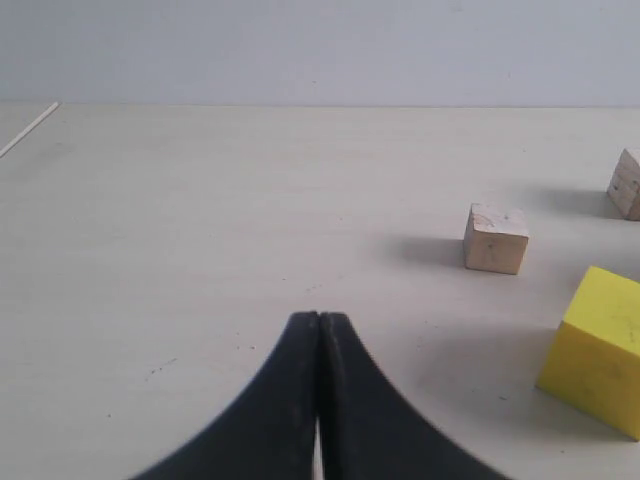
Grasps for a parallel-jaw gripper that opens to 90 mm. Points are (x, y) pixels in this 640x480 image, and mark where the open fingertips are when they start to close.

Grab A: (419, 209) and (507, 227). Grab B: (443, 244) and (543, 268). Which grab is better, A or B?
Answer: B

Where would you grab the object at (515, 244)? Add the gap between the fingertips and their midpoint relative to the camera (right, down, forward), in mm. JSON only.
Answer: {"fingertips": [[451, 243], [532, 253]], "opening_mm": 62, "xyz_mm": [141, 25, 402]}

